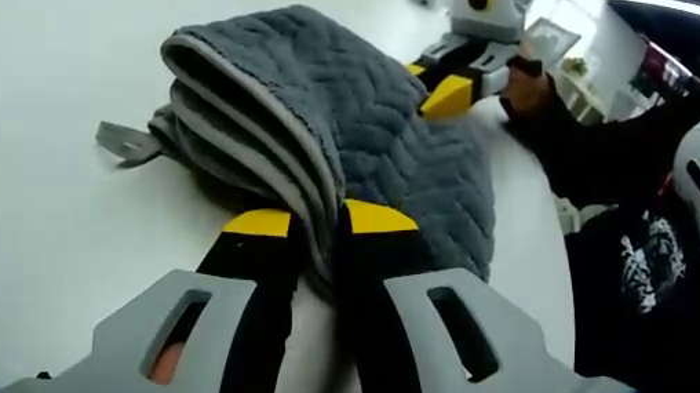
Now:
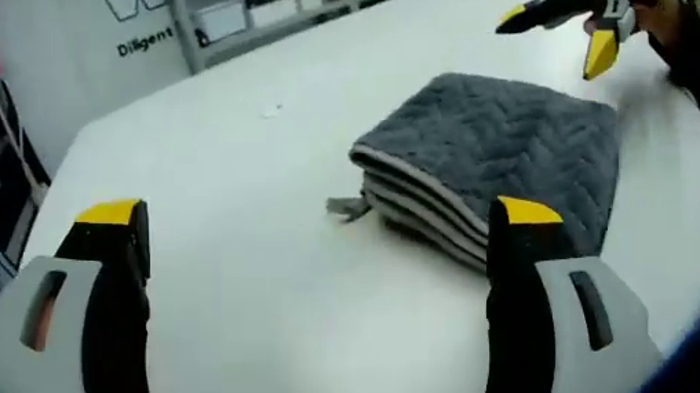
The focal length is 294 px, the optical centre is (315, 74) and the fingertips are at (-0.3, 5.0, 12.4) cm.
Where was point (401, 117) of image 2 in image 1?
[244, 29]
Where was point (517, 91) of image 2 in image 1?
[393, 71]
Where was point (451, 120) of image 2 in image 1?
[305, 68]
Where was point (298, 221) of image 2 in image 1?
[61, 146]
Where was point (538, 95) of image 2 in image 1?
[412, 89]
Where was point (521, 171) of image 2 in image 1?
[381, 176]
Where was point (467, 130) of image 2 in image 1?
[323, 92]
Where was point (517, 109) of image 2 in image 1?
[390, 94]
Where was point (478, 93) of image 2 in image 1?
[347, 50]
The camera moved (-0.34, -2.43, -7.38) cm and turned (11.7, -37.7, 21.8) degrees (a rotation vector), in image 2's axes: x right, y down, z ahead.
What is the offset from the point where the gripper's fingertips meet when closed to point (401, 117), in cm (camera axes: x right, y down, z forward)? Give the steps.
Same point in image 1: (244, 29)
Lens distortion: too large to triangulate
Depth ≈ 22.9 cm
Right of the camera ≈ 7.0 cm
Down from the camera ≈ 3.5 cm
Offset = (right, down, depth) - fingertips = (7.0, 3.5, 22.9) - (-0.3, 5.0, 12.4) = (7.3, -1.5, 10.5) cm
Between the fingers? no
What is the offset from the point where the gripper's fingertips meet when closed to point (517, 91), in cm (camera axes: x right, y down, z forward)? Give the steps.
Same point in image 1: (393, 71)
Lens distortion: too large to triangulate
Depth ≈ 20.5 cm
Right of the camera ≈ 17.1 cm
Down from the camera ≈ 1.4 cm
Offset = (right, down, depth) - fingertips = (17.1, 1.4, 20.5) - (-0.3, 5.0, 12.4) = (17.4, -3.6, 8.1) cm
Between the fingers? no
